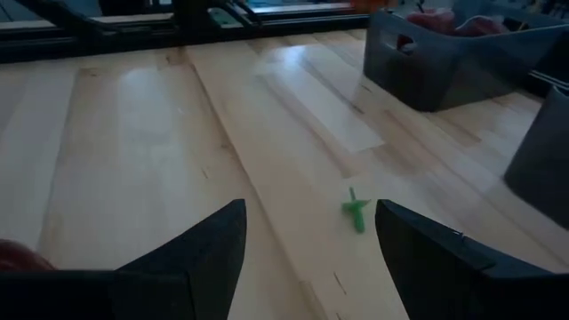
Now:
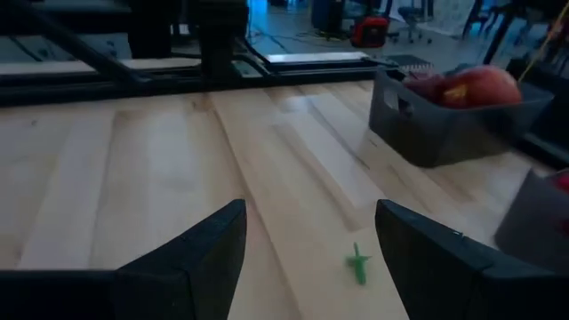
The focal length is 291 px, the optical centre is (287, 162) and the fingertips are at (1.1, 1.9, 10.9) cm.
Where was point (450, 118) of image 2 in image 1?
[458, 49]
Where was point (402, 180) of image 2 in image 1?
[401, 124]
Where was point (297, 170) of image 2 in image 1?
[285, 119]
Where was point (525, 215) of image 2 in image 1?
[543, 146]
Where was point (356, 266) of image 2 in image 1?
[353, 212]
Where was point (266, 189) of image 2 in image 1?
[250, 140]
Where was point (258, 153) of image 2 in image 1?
[241, 104]
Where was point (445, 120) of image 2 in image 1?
[452, 52]
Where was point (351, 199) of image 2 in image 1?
[346, 146]
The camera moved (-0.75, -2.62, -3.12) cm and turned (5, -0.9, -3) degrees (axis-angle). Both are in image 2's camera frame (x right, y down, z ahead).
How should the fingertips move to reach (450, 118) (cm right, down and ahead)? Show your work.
In image 1: (458, 49)
Lens distortion: small
Without the rotation = (458, 49) rotated by (-5, 0.9, 3) degrees = (464, 85)
Shift in y = 85 - 118 = -33 px
Pixels from centre = 85 - 162 = -77 px
Depth = (focal length · move down - pixels from centre · move ahead) / shift = (291 · (-2.62) - (-77) · (-3.12)) / (-33) = (-762.42 - 240.24) / (-33) = -1002.66 / (-33) = 30.4 cm
Right of the camera ≈ 17.3 cm
Down from the camera ≈ -4.6 cm
From the fingertips = (right, down, depth) - fingertips = (17.3, -4.6, 30.4) - (1.1, 1.9, 10.9) = (16.2, -6.5, 19.5) cm
Between the fingers? no
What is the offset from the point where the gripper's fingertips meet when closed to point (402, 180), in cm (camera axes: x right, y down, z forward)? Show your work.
In image 1: (401, 124)
Lens distortion: small
Without the rotation = (401, 124) rotated by (-5, 0.9, 3) degrees = (407, 156)
Shift in y = 156 - 180 = -24 px
Pixels from centre = 156 - 162 = -6 px
Depth = (focal length · move down - pixels from centre · move ahead) / shift = (291 · (-2.62) - (-6) · (-3.12)) / (-24) = (-762.42 - 18.72) / (-24) = -781.14 / (-24) = 32.5 cm
Right of the camera ≈ 13.0 cm
Down from the camera ≈ 2.0 cm
From the fingertips = (right, down, depth) - fingertips = (13.0, 2.0, 32.5) - (1.1, 1.9, 10.9) = (11.9, 0.1, 21.6) cm
Between the fingers? no
